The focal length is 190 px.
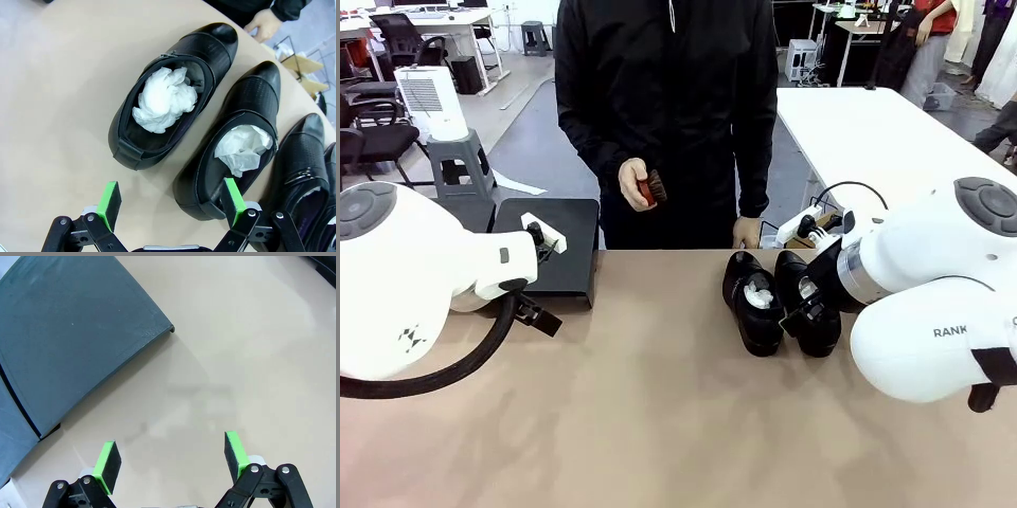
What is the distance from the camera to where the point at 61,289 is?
19.1cm

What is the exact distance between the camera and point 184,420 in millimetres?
240

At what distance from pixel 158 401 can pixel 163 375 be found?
35 millimetres

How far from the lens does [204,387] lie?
9.47 inches

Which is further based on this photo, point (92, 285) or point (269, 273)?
point (269, 273)

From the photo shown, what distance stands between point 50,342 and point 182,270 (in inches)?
8.43

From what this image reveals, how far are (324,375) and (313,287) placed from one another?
0.15 m

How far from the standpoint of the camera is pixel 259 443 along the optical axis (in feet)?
0.72

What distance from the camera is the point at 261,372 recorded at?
23.0 centimetres

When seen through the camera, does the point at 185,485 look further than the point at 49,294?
Yes

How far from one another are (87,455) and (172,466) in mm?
127

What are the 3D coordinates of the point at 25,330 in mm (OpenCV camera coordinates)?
(-184, -68, 196)

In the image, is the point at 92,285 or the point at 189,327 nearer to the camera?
the point at 92,285

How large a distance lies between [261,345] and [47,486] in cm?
41.4

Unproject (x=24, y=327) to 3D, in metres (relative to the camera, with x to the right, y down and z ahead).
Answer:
(-0.186, -0.073, 0.196)

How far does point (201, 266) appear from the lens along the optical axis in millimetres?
260

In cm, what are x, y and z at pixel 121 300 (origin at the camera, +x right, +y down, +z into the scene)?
(-5.0, -8.7, 19.2)

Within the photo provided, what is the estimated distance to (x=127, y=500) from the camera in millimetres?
239

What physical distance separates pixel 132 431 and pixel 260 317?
23.5 cm

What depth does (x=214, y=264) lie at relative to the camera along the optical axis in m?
0.26

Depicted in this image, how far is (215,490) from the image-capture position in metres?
0.22
